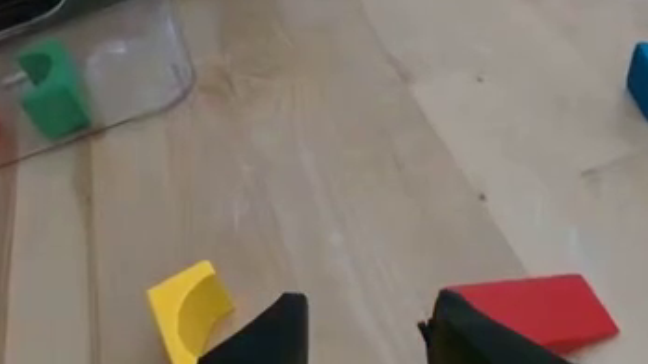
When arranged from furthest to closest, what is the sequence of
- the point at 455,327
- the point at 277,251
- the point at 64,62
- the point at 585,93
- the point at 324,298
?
1. the point at 64,62
2. the point at 585,93
3. the point at 277,251
4. the point at 324,298
5. the point at 455,327

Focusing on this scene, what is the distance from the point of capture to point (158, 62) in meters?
0.369

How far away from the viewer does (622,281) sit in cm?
24.1

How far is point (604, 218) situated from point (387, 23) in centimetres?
19.3

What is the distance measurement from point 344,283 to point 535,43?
7.35 inches

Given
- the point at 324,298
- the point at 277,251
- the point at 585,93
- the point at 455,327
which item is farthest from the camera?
the point at 585,93

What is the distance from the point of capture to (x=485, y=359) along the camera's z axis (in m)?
0.078

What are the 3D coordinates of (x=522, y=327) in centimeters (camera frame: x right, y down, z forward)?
(7.2, 5.3, 21.9)

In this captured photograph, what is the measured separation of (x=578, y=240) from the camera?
0.257 metres

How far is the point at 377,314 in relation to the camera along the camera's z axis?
253mm

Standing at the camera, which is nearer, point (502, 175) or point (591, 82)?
point (502, 175)

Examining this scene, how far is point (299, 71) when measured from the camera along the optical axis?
0.378 m

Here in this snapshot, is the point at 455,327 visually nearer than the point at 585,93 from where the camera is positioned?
Yes

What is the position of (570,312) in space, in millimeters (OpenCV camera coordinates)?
(94, 50, 227)

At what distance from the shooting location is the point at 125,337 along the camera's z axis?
0.270 m

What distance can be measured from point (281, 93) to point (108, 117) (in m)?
0.110

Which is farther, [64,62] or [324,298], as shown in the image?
[64,62]

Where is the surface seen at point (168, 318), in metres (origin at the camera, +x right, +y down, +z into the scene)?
(-0.062, 0.054, 0.236)

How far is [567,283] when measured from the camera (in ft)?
0.785

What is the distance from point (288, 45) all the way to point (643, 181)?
0.227 m

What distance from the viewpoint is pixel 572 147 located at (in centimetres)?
29.3

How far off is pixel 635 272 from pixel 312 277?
0.134 meters

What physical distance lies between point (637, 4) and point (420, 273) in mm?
221
